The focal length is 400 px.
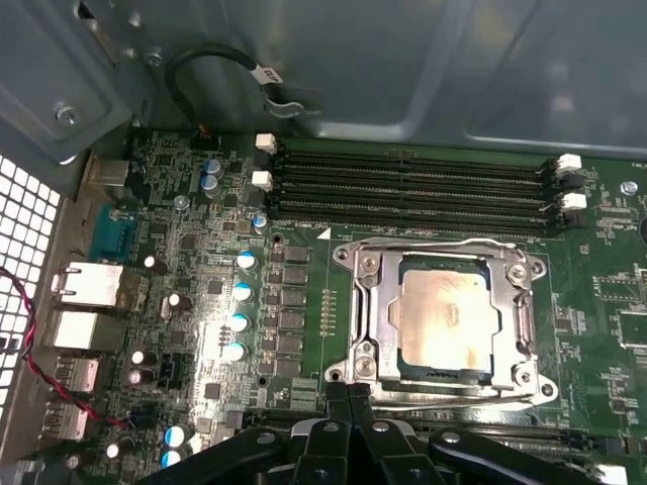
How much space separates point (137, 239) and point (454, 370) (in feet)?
0.523

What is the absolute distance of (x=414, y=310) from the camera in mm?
179

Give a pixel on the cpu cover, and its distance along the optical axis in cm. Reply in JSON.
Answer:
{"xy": [376, 304], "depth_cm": 18.1}

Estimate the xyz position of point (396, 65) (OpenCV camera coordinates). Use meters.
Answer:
(0.031, -0.074, 0.163)

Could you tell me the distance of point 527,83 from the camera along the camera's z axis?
0.165 metres

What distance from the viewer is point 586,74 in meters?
0.158

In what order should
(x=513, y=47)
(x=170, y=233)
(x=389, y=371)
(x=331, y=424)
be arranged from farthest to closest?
(x=170, y=233), (x=389, y=371), (x=513, y=47), (x=331, y=424)

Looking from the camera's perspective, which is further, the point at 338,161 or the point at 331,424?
the point at 338,161

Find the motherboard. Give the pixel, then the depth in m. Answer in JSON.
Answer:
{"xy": [304, 334], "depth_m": 0.183}

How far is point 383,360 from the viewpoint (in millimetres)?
174

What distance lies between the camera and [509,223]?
0.196m

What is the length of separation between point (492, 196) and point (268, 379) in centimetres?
14.1

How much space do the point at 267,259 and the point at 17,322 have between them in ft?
0.326

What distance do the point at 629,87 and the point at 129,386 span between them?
0.807ft

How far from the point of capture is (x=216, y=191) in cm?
19.8

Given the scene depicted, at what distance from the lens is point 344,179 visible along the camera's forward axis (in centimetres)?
20.1

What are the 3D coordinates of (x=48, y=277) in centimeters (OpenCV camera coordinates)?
(-10.6, 1.2, 15.5)

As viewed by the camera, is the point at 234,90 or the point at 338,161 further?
the point at 338,161

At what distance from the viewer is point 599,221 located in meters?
0.200
